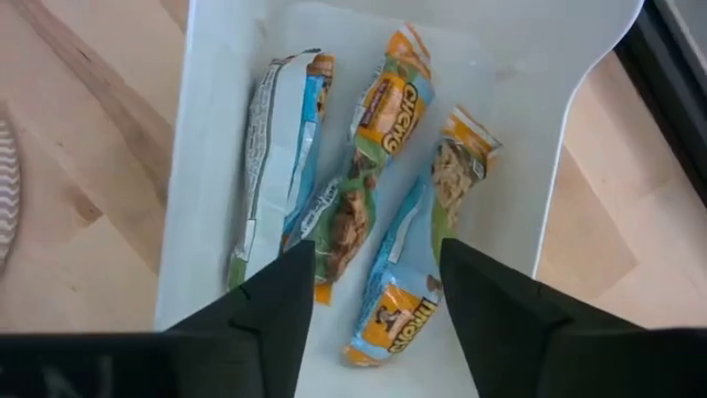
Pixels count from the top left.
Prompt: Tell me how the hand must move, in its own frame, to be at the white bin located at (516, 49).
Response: right 2.8 inches, up 2.5 inches and forward 3.8 inches

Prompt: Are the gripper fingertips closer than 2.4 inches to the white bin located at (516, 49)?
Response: no

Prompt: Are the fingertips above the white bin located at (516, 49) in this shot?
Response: no

